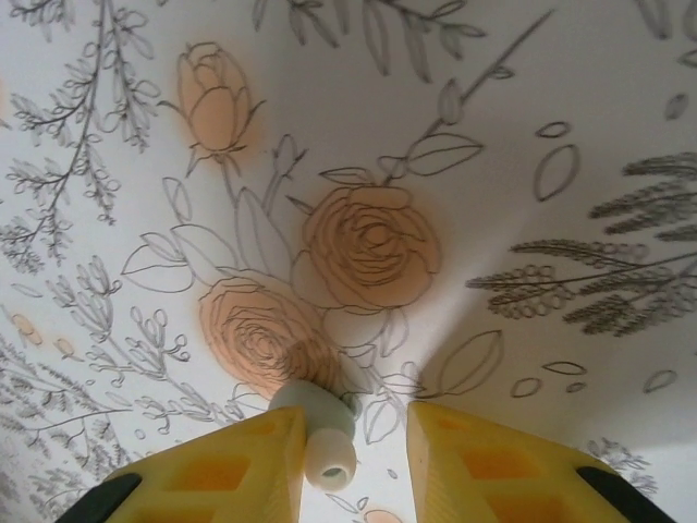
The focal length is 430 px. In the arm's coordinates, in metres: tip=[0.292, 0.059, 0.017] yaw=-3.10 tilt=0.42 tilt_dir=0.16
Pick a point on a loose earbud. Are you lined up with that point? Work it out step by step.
Loose earbud: at (315, 430)
Spot straight below the gripper: (357, 423)
Gap right in the image ≈ -0.008 m
Gap up in the image ≈ -0.002 m
Image right, in the arm's axes = (cos(yaw), sin(yaw)) = (cos(-3.10), sin(-3.10)) = (-0.999, -0.042)
Image up, in the arm's axes = (-sin(yaw), cos(yaw)) = (0.042, -0.999)
Move = gap right × image right + gap up × image up = -0.008 × (-0.999, -0.042) + (-0.002) × (0.042, -0.999) = (0.008, 0.002) m
New position = tip + move = (0.292, 0.059) + (0.008, 0.002) = (0.300, 0.061) m
Length of the move = √(0.008² + 0.002²) = 0.008 m
Lined up (within 0.02 m)? 0.008 < 0.02, so yes
